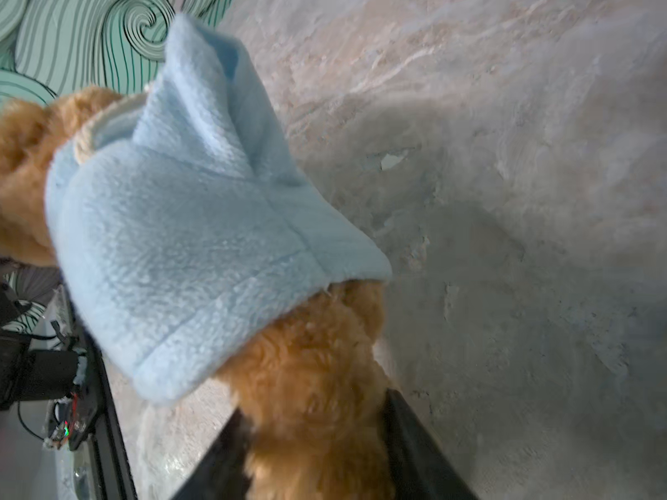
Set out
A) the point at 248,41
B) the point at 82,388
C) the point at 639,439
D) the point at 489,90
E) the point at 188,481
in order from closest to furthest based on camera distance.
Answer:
the point at 188,481, the point at 639,439, the point at 489,90, the point at 82,388, the point at 248,41

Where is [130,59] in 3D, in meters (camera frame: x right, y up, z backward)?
(-0.410, 0.359, -0.542)

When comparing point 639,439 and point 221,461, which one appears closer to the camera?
point 221,461

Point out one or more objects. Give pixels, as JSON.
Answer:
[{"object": "garment hem", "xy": [177, 346]}]

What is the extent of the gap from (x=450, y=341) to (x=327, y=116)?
0.804 feet

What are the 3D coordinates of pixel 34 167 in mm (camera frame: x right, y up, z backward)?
(-142, 37, -127)

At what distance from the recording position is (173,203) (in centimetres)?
8.2

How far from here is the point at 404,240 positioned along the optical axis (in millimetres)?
220

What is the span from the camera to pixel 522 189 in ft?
0.62

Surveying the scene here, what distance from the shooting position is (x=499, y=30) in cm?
23.4

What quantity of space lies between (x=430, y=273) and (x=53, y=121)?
22.7cm

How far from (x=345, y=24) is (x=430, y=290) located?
1.072 feet

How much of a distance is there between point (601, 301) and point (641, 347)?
0.02m

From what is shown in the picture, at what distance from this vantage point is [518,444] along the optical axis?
153 millimetres

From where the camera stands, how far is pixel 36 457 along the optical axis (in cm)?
40.8

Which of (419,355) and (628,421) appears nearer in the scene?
(628,421)

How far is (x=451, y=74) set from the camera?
0.24 metres

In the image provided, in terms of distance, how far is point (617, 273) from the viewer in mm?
154
